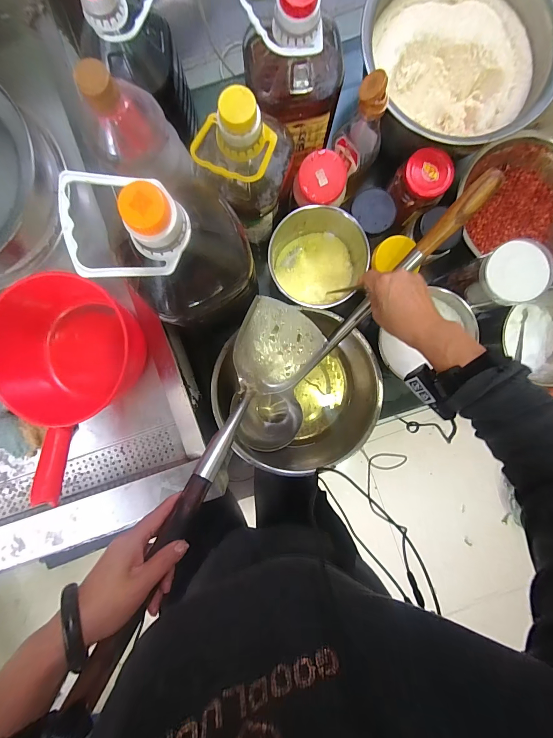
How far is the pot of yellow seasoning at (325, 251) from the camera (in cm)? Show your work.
Edge pixels: (318, 205), (319, 309)
True size ≈ 17.7 cm
Apparent size = √((319 - 318)² + (309 - 205)²) = 104 px
Focal length ≈ 320 px
Depth = focal length · true size / apparent size = 320 · 17.7 / 104 = 54.5 cm
